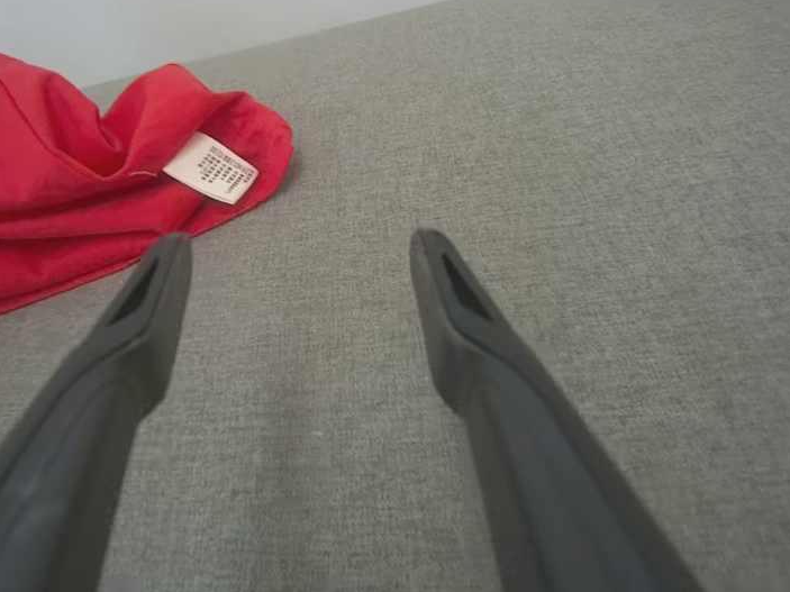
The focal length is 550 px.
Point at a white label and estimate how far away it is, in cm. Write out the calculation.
Position in the image: (208, 167)
Edges: (181, 150), (244, 192)
Size in pixels = sqrt((244 - 181)**2 + (192 - 150)**2) = 76 px
Real size ~ 2.9 cm
Distance from the camera = focal length * real size / size in pixels = 550 * 2.9 / 76 = 21.0 cm
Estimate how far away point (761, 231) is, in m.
0.153
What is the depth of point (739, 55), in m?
0.216
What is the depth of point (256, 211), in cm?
21.3
